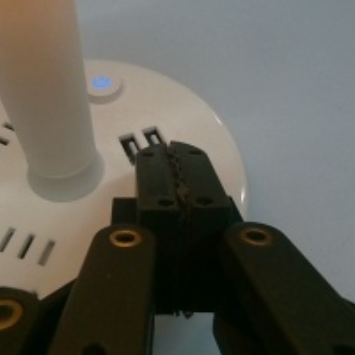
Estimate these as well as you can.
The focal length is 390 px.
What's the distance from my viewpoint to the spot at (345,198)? 157 mm.
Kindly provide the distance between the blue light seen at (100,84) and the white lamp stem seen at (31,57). 65 mm.
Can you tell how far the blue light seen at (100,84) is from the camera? 139 mm.
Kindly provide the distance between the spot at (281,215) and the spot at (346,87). 84 mm.
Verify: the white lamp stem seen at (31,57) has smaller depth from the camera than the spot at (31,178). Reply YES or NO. YES.
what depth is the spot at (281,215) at 150 mm.
